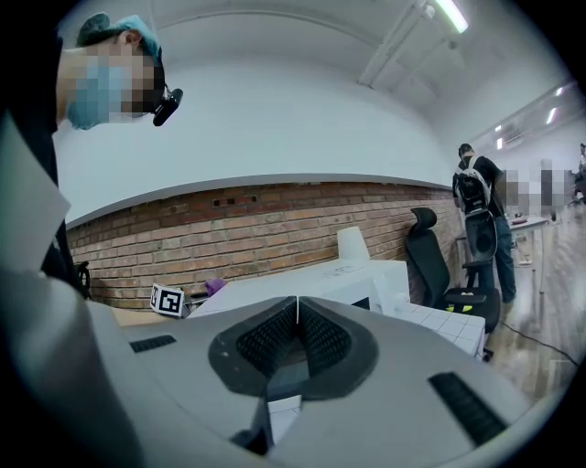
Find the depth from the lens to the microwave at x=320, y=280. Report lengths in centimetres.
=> 28.9
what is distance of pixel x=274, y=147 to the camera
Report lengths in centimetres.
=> 62.6
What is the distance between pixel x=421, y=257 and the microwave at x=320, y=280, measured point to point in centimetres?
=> 94.9
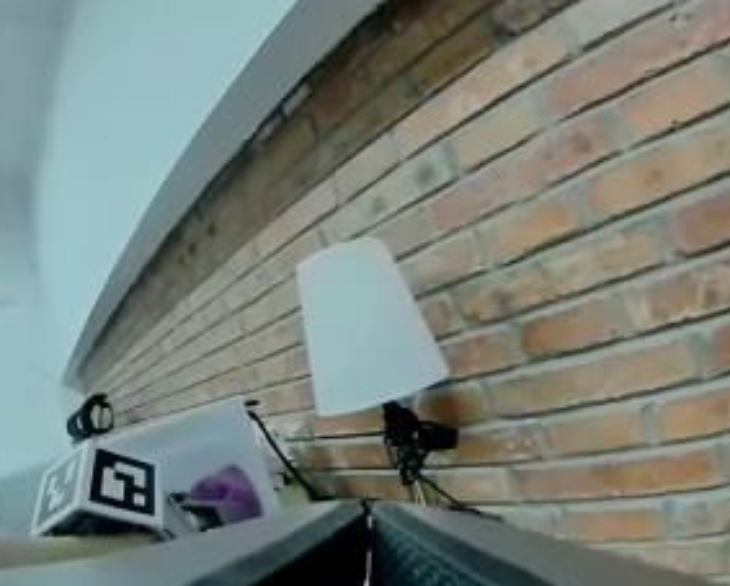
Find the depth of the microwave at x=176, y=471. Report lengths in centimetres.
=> 38.8
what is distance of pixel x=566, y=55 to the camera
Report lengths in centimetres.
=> 35.7
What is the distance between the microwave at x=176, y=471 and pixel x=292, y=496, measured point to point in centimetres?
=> 30.3
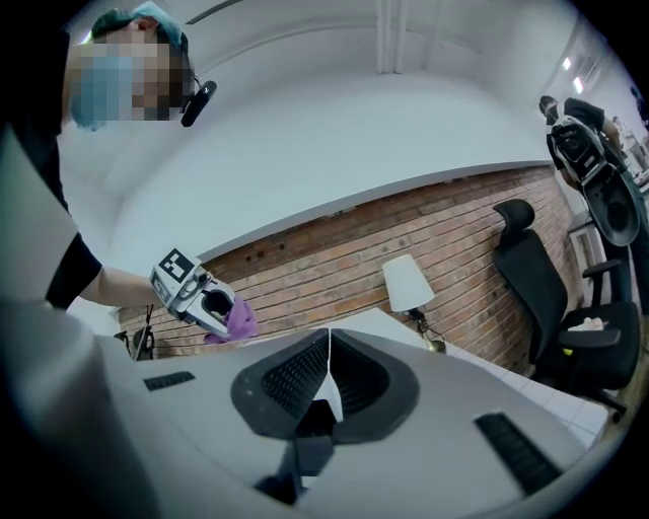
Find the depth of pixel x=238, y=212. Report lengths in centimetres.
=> 64.2
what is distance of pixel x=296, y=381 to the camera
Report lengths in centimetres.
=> 6.6
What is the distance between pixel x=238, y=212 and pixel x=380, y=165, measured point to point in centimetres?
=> 67.9
